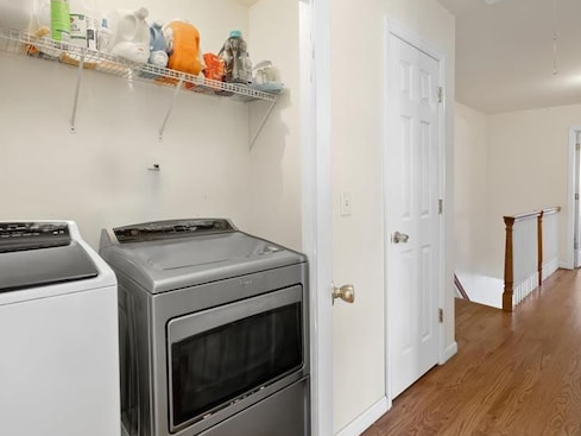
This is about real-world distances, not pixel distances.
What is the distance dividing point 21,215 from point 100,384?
2.74 feet

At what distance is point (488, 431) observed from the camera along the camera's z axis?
189 centimetres

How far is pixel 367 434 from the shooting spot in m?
1.87

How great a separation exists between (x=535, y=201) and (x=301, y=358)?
5.87 meters

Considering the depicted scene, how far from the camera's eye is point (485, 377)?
2.41m

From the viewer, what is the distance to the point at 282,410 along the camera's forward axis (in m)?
1.39

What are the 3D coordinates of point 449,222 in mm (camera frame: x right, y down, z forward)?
(1136, 30, 2621)

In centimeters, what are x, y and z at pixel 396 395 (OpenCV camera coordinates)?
(61, 103, 215)

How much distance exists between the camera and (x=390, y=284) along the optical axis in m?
2.05

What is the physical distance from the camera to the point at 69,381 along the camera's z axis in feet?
2.81

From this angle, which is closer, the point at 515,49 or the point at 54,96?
the point at 54,96

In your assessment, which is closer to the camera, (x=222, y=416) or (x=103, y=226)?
(x=222, y=416)

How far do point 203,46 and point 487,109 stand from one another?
17.6 feet

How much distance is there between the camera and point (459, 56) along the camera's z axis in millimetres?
3424

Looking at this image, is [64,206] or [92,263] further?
[64,206]

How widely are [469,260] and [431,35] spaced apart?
14.7 ft

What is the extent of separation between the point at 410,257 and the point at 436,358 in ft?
2.67

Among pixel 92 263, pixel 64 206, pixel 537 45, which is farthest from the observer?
pixel 537 45

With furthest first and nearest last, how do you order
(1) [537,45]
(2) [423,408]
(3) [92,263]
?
(1) [537,45], (2) [423,408], (3) [92,263]

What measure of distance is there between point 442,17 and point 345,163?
1.53 metres

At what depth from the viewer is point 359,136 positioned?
181cm

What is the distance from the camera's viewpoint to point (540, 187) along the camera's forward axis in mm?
5782

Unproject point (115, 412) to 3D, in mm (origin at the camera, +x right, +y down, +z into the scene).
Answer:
(-461, 512, 945)
